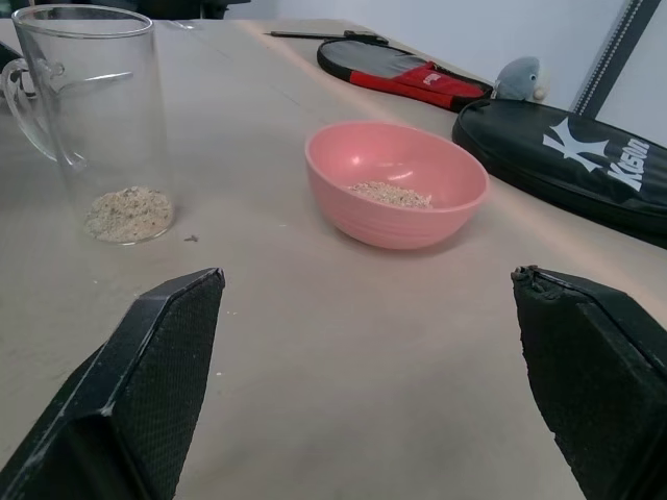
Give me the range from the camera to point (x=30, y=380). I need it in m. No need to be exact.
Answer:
0.19 meters
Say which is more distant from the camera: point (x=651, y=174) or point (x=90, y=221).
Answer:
Point (x=651, y=174)
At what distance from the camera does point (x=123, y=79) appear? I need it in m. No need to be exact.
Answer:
0.22 meters
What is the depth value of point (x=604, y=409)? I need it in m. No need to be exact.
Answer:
0.07 meters
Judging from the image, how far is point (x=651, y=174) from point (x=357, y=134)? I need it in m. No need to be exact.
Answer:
0.31 meters
